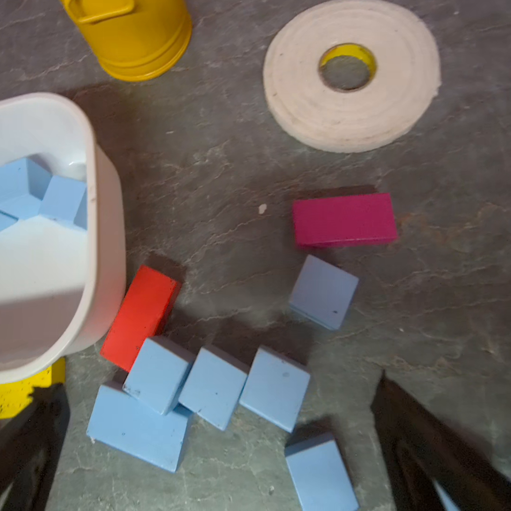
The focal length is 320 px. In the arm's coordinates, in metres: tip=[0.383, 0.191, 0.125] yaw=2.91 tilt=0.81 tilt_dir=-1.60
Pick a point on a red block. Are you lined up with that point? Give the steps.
Red block: pixel (140, 315)
Where the gripper would land if lowered vertically: (250, 375)
Error right in the image ≈ -0.073 m
Error up in the image ≈ 0.031 m
Image right, in the arm's axes = (cos(yaw), sin(yaw)) = (cos(2.91), sin(2.91)) = (-0.973, 0.230)
Image up, in the arm's axes = (-sin(yaw), cos(yaw)) = (-0.230, -0.973)
Move = error right · image right + error up · image up = -0.073 · (-0.973, 0.230) + 0.031 · (-0.230, -0.973) = (0.064, -0.047) m
Target = tip + move = (0.383, 0.191) + (0.064, -0.047) = (0.447, 0.144) m
Distance to move = √(0.064² + (-0.047)²) = 0.079 m
Lined up (within 0.02 m)? 0.079 ≥ 0.02, so no
